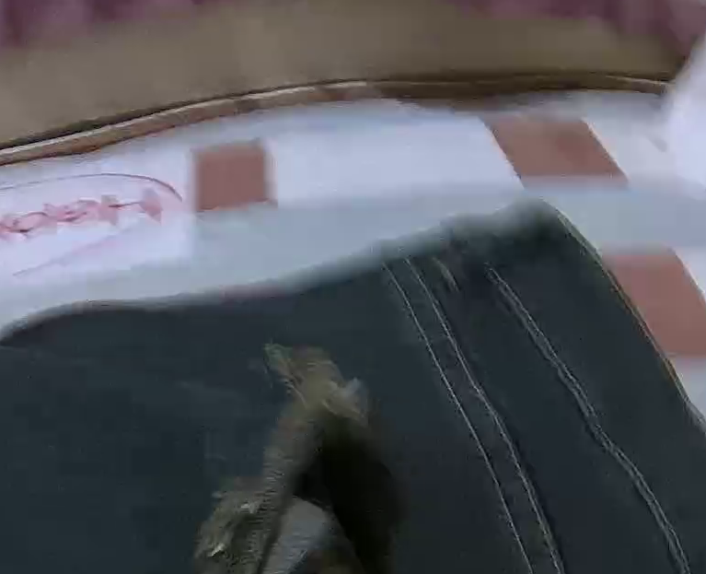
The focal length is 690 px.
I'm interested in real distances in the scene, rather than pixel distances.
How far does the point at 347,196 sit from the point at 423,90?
12.9 cm

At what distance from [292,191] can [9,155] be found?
0.21 meters

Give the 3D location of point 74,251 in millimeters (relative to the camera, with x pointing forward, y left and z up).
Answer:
(346, 146, 23)

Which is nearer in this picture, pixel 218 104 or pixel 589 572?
pixel 589 572

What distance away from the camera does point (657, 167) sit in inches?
15.10

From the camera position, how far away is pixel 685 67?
450 mm

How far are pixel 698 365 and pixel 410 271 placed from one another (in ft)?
0.45

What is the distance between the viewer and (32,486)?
217mm

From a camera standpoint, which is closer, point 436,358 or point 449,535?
point 449,535

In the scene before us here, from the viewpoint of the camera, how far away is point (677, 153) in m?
0.39

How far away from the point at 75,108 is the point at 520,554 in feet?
1.27

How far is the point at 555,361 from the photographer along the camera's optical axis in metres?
0.27

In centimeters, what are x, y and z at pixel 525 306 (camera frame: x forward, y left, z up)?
(29.7, -7.5, -0.6)

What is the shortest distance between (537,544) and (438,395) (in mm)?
70

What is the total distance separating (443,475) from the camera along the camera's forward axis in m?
0.24

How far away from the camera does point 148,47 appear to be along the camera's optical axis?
41.2 centimetres

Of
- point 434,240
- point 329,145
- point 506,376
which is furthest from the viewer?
point 329,145

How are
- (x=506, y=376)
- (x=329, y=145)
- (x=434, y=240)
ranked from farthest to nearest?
(x=329, y=145) > (x=434, y=240) > (x=506, y=376)

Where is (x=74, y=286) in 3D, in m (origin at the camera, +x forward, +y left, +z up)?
(0.326, 0.138, 0.004)

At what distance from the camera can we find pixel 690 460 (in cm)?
23.7

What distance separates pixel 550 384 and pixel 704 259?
0.13 meters

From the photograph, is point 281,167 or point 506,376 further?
point 281,167

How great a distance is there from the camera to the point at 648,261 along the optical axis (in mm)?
324
